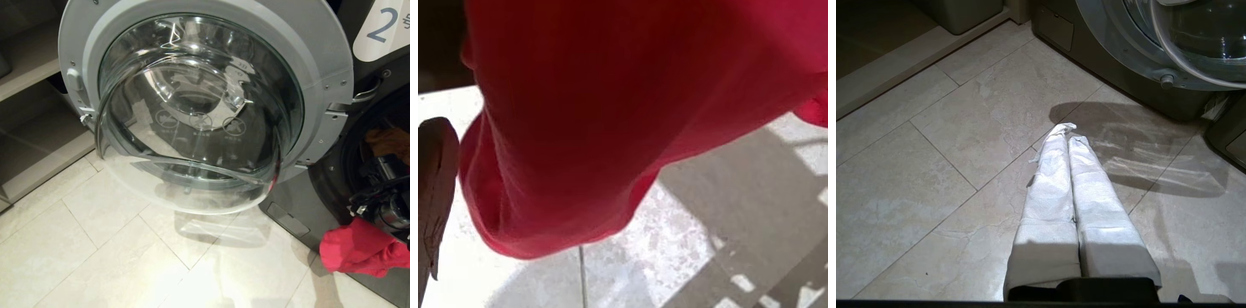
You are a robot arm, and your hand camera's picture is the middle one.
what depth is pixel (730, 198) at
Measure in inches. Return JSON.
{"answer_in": 22.3}
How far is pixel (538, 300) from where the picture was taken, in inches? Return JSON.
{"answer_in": 22.1}
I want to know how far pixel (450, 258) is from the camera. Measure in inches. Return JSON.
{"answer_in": 20.8}
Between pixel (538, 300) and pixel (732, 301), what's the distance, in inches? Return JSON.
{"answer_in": 8.5}
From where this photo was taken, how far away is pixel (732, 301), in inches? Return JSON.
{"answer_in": 23.9}
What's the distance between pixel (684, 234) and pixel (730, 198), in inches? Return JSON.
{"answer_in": 2.4}
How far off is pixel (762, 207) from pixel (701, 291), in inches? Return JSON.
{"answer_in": 4.5}
